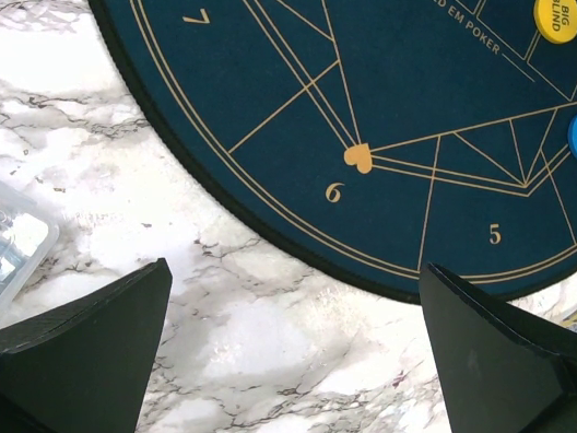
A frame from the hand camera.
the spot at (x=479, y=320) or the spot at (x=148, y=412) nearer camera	the spot at (x=479, y=320)
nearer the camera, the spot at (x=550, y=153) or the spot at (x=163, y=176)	the spot at (x=163, y=176)
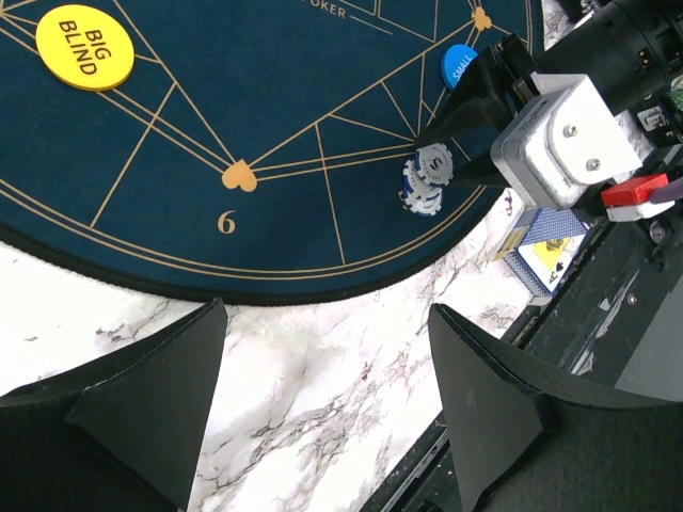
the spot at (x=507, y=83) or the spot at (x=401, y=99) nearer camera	the spot at (x=507, y=83)
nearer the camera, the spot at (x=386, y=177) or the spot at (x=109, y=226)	the spot at (x=109, y=226)
